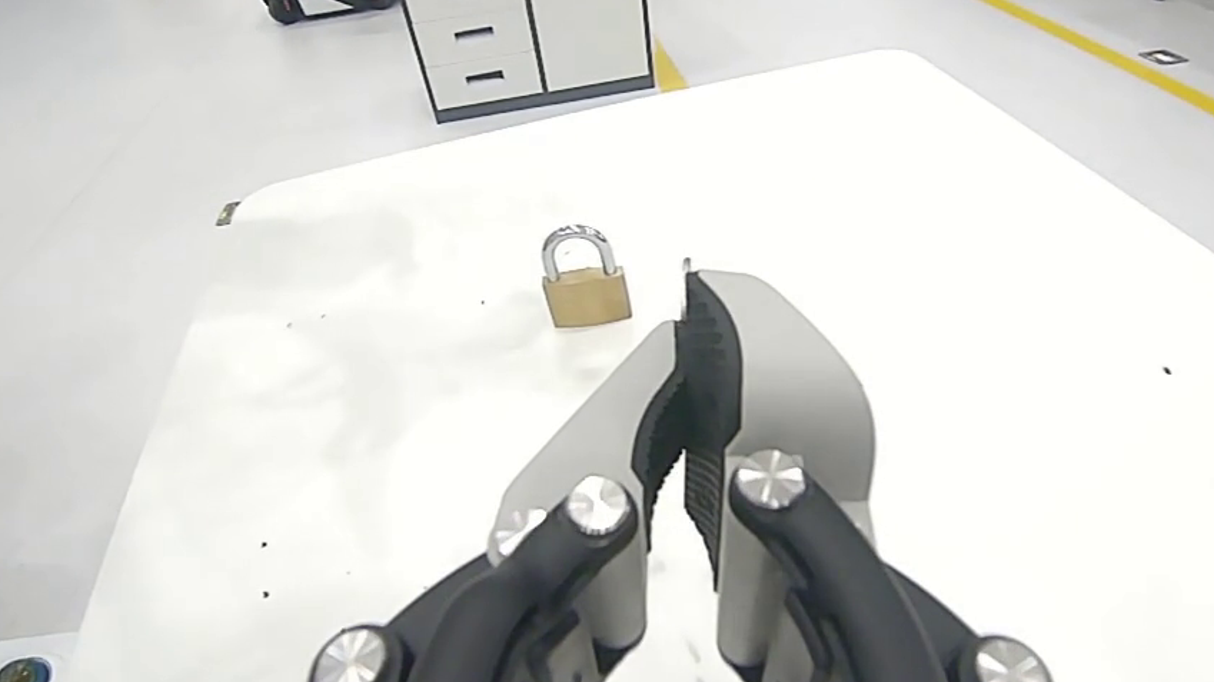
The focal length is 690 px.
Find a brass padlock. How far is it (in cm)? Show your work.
Position in the image: (582, 296)
Opposite edges: (544, 285), (616, 267)
Size in the image = √((616 − 544)² + (285 − 267)²) = 74 px
Physical size ≈ 4.0 cm
Distance = focal length × physical size ÷ size in the image = 690 × 4.0 ÷ 74 = 37.3 cm
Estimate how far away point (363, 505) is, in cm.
31.8
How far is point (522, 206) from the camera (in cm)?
49.8
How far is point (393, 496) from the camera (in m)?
0.319
